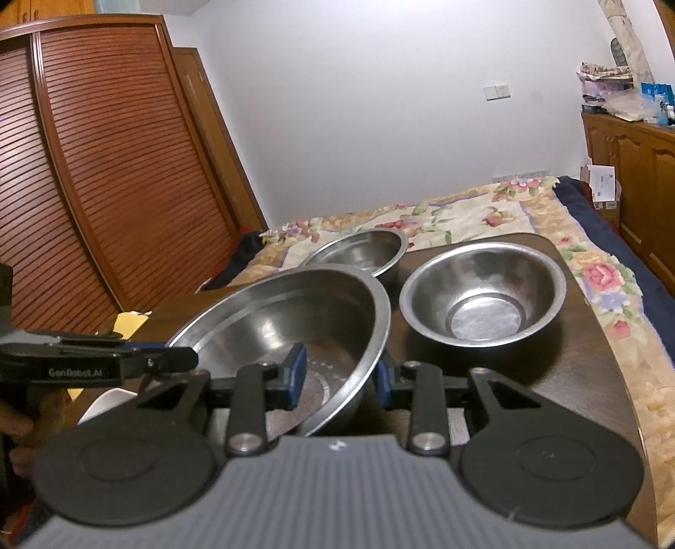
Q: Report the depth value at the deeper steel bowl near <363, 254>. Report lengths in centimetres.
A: roughly 38.9 centimetres
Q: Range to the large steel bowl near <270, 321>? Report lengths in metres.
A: roughly 0.226 metres
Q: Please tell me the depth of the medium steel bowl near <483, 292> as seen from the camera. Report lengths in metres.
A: roughly 0.263 metres
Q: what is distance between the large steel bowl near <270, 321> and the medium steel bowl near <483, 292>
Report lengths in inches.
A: roughly 7.4 inches
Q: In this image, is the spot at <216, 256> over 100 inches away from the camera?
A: no
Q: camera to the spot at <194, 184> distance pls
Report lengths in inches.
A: roughly 49.5 inches
